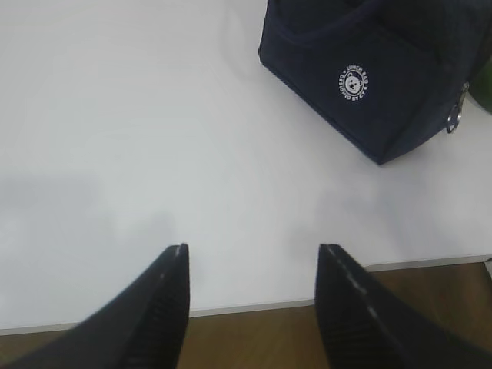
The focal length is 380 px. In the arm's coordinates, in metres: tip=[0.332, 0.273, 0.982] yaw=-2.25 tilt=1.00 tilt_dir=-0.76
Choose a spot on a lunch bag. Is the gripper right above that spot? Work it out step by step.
Lunch bag: at (384, 74)
Going straight down, the gripper lands: below the picture
Offset right in the picture ~ 0.116 m
Offset up in the picture ~ 0.204 m
Picture right, in the arm's axes = (cos(yaw), sin(yaw)) = (cos(-2.25), sin(-2.25)) = (-0.628, -0.778)
Picture up, in the arm's axes = (-sin(yaw), cos(yaw)) = (0.778, -0.628)
Move = offset right * picture right + offset up * picture up = 0.116 * (-0.628, -0.778) + 0.204 * (0.778, -0.628) = (0.086, -0.218) m
New position = tip + move = (0.332, 0.273) + (0.086, -0.218) = (0.418, 0.055) m
Length of the move = sqrt(0.086**2 + (-0.218)**2) = 0.234 m
Lined up (within 0.02 m)? 0.234 >= 0.02, so no
